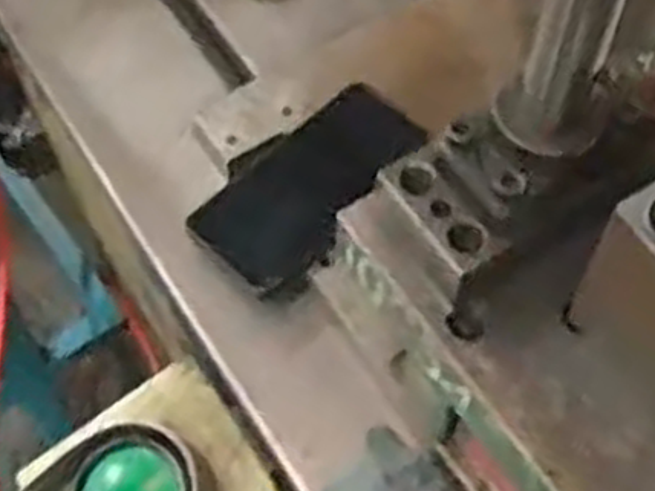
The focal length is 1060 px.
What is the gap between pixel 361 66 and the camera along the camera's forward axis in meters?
0.760

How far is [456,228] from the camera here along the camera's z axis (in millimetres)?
516

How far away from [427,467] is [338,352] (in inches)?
3.73

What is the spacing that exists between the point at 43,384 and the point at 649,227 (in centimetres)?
81.8

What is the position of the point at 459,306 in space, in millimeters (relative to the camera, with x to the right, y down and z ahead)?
(68, 31, 541)

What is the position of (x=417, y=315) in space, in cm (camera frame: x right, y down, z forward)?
(4.7, 3.6, 55.3)

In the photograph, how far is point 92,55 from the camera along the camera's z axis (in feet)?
2.537

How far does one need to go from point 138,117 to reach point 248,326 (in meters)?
0.184

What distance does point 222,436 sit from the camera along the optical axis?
66.9 centimetres

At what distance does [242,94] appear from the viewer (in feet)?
2.409

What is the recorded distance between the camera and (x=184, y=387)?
67.9 cm

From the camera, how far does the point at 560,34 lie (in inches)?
17.96

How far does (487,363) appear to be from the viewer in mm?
530

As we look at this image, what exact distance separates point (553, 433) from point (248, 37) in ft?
1.441

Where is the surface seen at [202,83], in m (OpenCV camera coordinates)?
(-0.089, -0.117, 0.759)

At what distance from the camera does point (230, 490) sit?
648 mm
